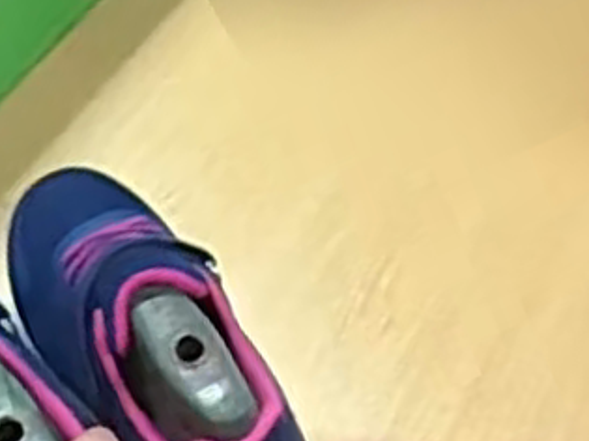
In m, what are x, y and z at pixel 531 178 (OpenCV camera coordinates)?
(0.130, -0.023, 0.663)

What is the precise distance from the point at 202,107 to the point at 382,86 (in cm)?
10.4

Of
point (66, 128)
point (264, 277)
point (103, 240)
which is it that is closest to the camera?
point (103, 240)

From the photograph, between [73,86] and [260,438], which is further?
[73,86]

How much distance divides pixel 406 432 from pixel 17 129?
299mm

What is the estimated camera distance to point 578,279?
614 millimetres

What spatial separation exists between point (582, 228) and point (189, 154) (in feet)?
0.726

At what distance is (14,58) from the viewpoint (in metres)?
0.712

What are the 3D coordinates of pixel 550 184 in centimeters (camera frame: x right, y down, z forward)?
(14.0, -2.0, 66.2)

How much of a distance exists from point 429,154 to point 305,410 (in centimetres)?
16.9

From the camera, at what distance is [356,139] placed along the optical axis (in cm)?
67.5

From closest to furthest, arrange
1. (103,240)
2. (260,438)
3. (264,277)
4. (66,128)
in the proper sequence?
(260,438) → (103,240) → (264,277) → (66,128)

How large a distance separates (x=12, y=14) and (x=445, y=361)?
0.318m

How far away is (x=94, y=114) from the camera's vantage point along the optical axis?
0.723 meters

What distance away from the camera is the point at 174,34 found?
29.42 inches

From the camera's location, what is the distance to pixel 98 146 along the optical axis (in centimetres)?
70.8

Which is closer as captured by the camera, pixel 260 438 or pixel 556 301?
pixel 260 438

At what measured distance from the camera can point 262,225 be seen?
0.645 metres

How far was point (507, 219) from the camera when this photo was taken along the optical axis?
64.0 centimetres

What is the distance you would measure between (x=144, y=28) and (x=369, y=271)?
0.235 metres

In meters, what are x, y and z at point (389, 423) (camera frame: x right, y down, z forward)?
(0.045, 0.095, 0.569)

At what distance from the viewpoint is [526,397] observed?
57.2 centimetres

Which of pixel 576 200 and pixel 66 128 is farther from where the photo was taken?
pixel 66 128
